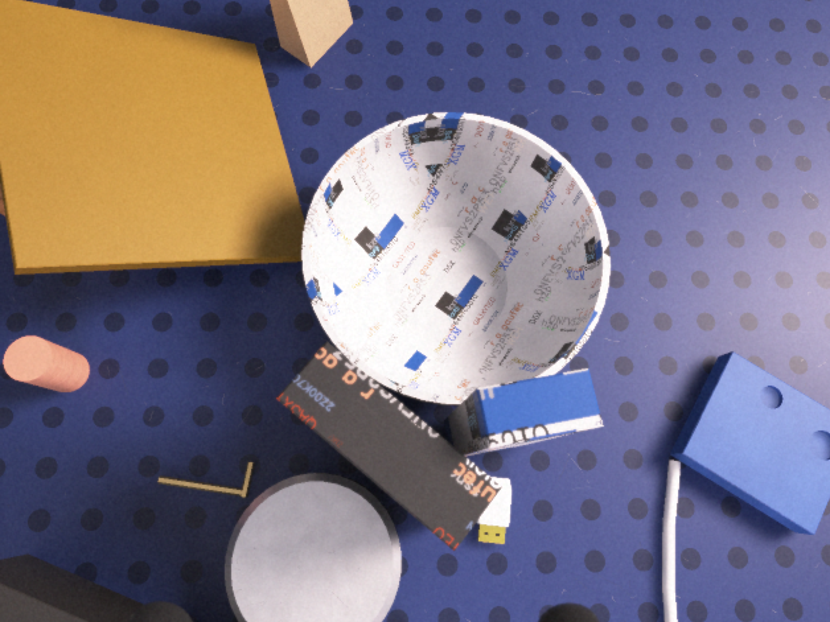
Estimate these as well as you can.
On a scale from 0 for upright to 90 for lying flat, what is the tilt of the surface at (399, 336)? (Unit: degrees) 56°
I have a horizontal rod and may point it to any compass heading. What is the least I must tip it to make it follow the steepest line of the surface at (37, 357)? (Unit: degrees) 0°
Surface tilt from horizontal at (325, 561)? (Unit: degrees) 0°
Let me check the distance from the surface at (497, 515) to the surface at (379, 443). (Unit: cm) 13.2 cm
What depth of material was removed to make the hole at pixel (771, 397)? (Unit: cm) 0.3 cm
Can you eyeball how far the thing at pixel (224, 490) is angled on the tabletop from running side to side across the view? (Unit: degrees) 9°
